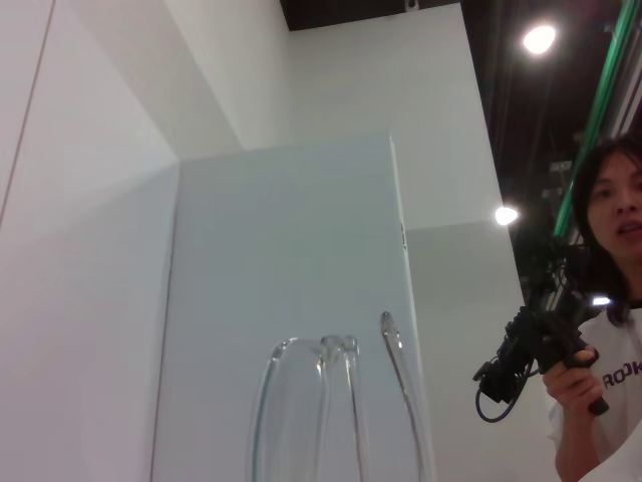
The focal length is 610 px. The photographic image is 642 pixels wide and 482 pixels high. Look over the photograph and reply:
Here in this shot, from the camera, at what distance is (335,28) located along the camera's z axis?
257.4 cm

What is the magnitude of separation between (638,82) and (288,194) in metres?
2.460

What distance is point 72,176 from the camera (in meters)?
0.766

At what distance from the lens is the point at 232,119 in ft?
5.025

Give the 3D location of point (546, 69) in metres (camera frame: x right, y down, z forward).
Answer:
(1.362, -1.025, 3.627)

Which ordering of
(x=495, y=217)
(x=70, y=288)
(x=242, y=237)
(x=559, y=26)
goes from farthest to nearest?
(x=559, y=26)
(x=495, y=217)
(x=242, y=237)
(x=70, y=288)

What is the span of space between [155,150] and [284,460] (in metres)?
0.536

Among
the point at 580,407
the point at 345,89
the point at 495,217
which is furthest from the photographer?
the point at 345,89

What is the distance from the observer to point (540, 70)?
3644 mm

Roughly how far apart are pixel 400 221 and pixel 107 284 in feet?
1.443

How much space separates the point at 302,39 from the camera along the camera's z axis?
8.454 feet

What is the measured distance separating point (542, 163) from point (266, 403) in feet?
12.822

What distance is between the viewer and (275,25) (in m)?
2.289

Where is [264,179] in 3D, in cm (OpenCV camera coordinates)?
(-8.6, -11.1, 104.7)

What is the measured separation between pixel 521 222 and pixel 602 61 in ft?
5.193

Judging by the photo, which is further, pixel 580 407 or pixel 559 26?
pixel 559 26

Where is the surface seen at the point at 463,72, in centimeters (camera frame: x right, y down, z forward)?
(56.4, -64.7, 232.2)

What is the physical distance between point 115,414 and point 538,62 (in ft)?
11.330

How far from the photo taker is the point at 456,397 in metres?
1.720

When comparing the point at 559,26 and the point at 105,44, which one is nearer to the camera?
the point at 105,44

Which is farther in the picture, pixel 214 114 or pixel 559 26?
pixel 559 26

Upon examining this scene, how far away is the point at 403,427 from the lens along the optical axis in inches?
31.72

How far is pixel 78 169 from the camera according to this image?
2.563 feet
